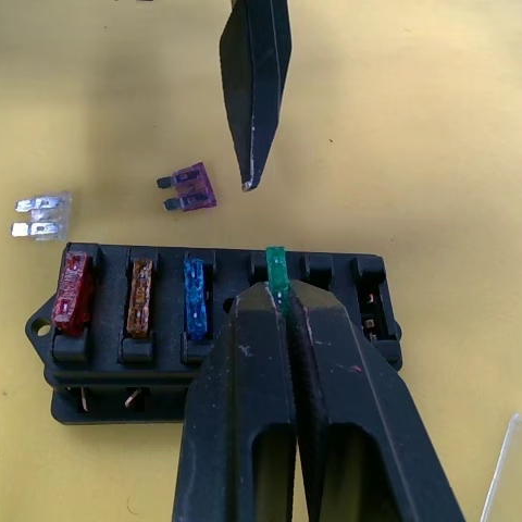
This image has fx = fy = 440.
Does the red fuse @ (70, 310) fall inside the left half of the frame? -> Yes.
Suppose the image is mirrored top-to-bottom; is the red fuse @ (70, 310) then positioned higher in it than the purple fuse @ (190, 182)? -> Yes.
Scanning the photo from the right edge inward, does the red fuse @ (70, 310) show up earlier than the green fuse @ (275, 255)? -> No.
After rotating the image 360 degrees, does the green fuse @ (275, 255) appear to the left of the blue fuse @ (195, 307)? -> No.
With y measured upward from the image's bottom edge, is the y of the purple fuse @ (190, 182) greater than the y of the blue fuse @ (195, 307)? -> Yes.
